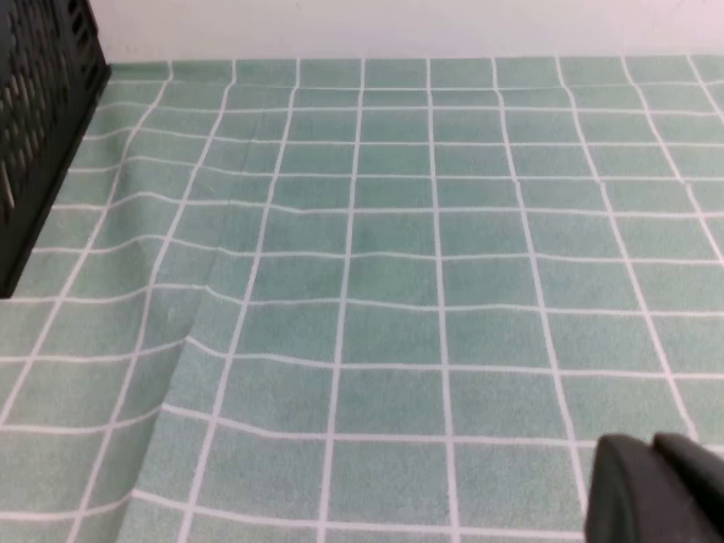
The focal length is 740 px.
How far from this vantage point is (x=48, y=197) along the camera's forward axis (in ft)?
1.379

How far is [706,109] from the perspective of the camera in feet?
1.700

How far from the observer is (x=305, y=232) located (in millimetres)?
412

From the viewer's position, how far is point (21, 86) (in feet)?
1.295

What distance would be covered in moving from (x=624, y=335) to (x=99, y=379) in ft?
0.797

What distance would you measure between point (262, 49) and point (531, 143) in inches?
8.63

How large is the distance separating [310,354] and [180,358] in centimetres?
5.9

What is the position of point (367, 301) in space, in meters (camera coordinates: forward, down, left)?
(0.370, 0.015, -0.003)

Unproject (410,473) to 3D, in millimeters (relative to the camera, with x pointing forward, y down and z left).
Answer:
(294, 81, -19)

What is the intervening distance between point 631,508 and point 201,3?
20.54 inches

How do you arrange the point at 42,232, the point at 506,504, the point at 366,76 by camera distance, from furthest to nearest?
1. the point at 366,76
2. the point at 42,232
3. the point at 506,504

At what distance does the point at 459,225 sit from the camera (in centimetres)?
42.0

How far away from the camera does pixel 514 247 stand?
0.405 m

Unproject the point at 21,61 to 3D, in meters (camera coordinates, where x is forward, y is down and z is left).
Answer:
(0.396, -0.112, 0.182)

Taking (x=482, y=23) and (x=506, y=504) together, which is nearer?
(x=506, y=504)

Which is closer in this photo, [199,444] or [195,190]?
[199,444]

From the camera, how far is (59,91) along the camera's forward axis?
17.82 inches

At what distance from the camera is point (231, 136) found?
0.490 m

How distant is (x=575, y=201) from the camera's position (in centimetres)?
43.8

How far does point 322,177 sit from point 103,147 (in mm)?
145

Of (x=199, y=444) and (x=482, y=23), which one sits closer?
(x=199, y=444)

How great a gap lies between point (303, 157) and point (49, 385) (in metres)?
0.219

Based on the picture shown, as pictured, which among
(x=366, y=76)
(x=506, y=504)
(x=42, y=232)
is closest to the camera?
(x=506, y=504)
